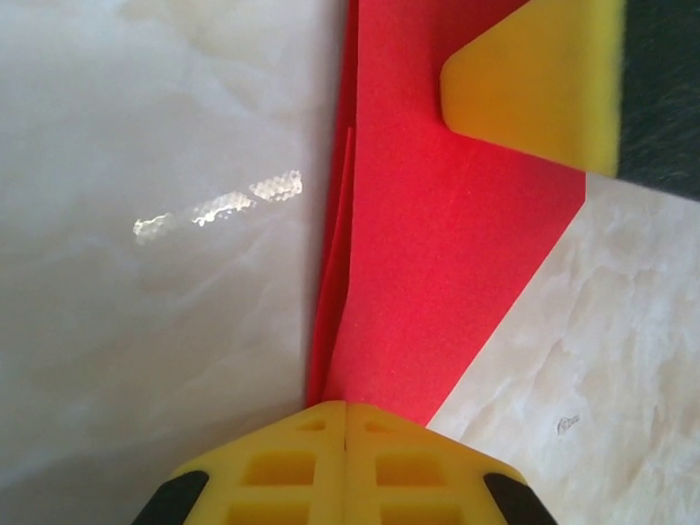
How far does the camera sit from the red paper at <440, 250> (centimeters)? 10.8cm
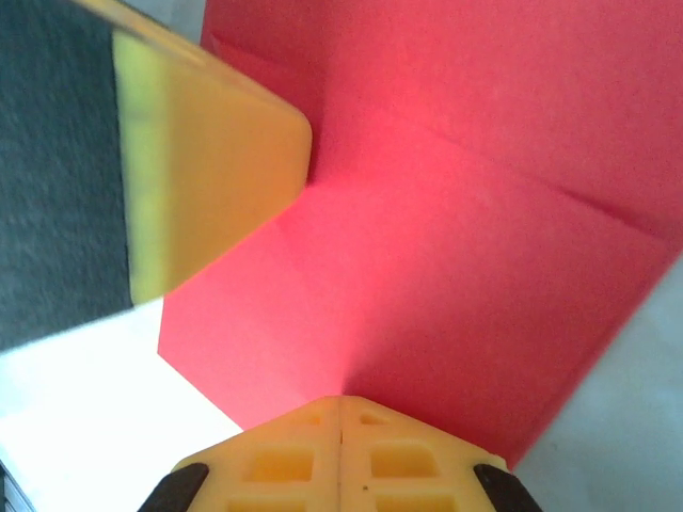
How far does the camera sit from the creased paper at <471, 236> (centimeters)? 7.0cm
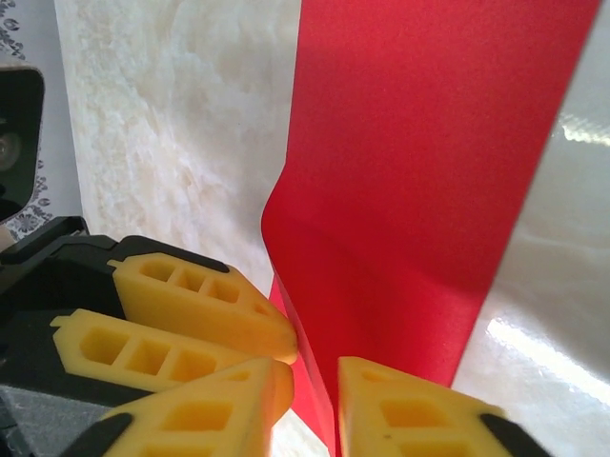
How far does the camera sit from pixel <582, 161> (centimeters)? 8.3cm
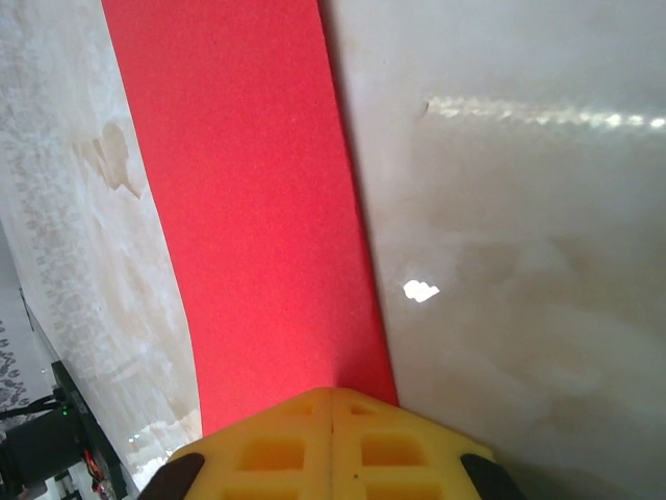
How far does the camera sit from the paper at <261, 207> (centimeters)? 9.1cm
